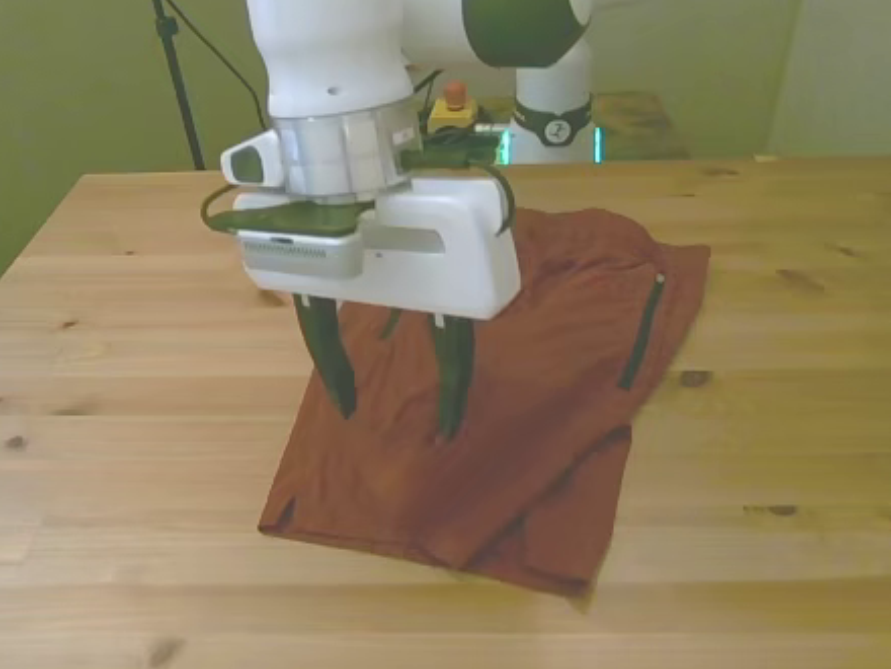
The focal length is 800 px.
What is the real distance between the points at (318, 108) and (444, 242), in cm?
10.1
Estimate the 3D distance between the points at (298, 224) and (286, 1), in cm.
15.0
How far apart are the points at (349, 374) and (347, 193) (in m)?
0.168
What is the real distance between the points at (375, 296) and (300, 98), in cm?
13.1
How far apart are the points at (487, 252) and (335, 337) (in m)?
0.160
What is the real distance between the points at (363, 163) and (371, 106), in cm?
3.2
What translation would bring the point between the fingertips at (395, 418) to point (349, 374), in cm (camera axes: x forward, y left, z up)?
1.7, 3.4, 2.7
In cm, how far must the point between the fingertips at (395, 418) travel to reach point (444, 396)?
6.5
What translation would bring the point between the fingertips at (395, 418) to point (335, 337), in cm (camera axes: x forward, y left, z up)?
0.2, 4.2, 5.5
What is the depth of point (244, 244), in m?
0.545
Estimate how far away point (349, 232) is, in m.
0.494
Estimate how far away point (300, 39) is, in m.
0.428
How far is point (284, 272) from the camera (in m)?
0.537
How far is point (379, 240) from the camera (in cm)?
48.2
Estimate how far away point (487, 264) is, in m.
0.442
